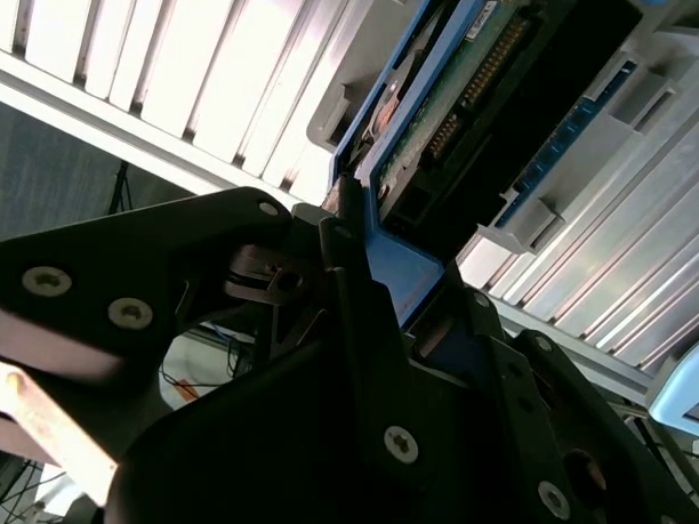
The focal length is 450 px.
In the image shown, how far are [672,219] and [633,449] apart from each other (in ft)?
1.15

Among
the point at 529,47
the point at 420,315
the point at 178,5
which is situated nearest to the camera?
the point at 529,47

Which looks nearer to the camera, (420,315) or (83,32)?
(420,315)

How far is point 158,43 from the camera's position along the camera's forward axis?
0.30 meters

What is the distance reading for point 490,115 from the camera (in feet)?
0.38

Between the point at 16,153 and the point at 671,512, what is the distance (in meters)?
1.51

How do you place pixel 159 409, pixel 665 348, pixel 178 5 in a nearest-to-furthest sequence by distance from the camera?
1. pixel 159 409
2. pixel 178 5
3. pixel 665 348

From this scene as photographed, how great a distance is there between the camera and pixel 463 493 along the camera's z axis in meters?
0.07

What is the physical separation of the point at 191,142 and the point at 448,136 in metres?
0.27

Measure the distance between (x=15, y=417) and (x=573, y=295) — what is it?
0.42 metres

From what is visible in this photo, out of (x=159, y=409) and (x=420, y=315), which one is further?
(x=420, y=315)

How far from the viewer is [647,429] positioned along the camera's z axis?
4.932 feet

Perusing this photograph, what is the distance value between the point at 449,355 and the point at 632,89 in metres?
0.29

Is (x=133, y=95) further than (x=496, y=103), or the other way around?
(x=133, y=95)

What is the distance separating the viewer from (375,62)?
300 mm

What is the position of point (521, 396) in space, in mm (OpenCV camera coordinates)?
(33, 26, 87)

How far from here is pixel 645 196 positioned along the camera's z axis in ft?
1.17

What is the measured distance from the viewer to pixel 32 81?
31.3cm

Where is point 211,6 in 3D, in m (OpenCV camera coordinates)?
(-0.089, -0.165, 0.288)

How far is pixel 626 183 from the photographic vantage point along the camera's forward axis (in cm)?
35.0

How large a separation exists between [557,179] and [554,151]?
3.7 centimetres

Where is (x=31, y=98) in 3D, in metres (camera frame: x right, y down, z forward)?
(-0.225, -0.116, 0.318)

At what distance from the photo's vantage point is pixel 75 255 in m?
0.07
